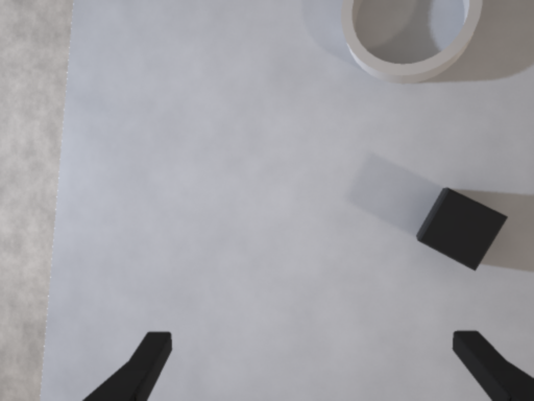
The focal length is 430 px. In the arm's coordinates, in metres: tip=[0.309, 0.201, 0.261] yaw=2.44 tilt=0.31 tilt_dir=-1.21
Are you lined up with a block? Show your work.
Block: pixel (460, 228)
Where the gripper would land: (358, 265)
Gap right in the picture ~ 0.067 m
Gap up in the picture ~ 0.032 m
Picture right, in the arm's axes = (cos(yaw), sin(yaw)) = (cos(2.44), sin(2.44)) = (-0.764, 0.645)
Picture up, in the arm's axes = (-sin(yaw), cos(yaw)) = (-0.645, -0.764)
Move = gap right * picture right + gap up * picture up = 0.067 * (-0.764, 0.645) + 0.032 * (-0.645, -0.764) = (-0.072, 0.019) m
Goal = tip + move = (0.309, 0.201) + (-0.072, 0.019) = (0.237, 0.220) m
Distance to move = sqrt((-0.072)**2 + 0.019**2) = 0.074 m
Lined up (within 0.02 m)? 0.074 >= 0.02, so no
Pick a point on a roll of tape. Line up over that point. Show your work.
Roll of tape: pixel (408, 70)
Where the gripper would land: (358, 265)
Gap right in the picture ~ 0.037 m
Gap up in the picture ~ 0.139 m
Picture right, in the arm's axes = (cos(yaw), sin(yaw)) = (cos(2.44), sin(2.44)) = (-0.764, 0.645)
Picture up, in the arm's axes = (-sin(yaw), cos(yaw)) = (-0.645, -0.764)
Move = gap right * picture right + gap up * picture up = 0.037 * (-0.764, 0.645) + 0.139 * (-0.645, -0.764) = (-0.118, -0.082) m
Goal = tip + move = (0.309, 0.201) + (-0.118, -0.082) = (0.191, 0.119) m
Distance to move = sqrt((-0.118)**2 + (-0.082)**2) = 0.144 m
Lined up before moving (within 0.02 m)? 0.144 >= 0.02, so no
